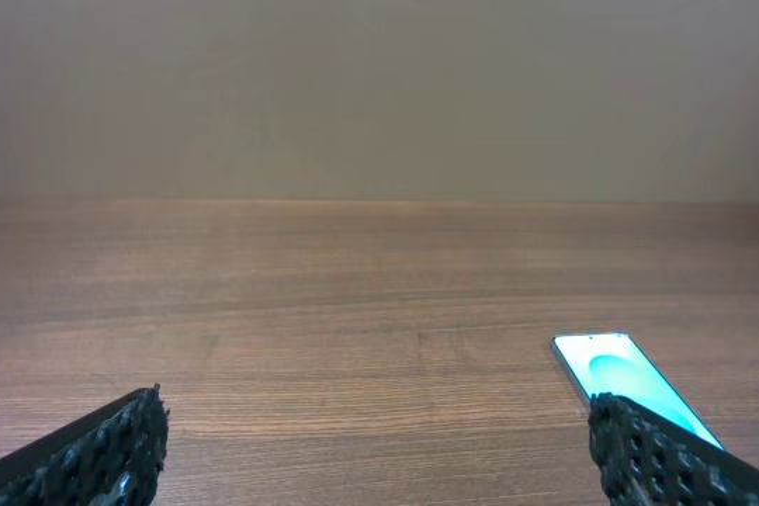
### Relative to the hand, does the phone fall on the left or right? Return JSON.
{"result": "right"}

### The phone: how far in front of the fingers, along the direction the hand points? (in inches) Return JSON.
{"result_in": 8.4}

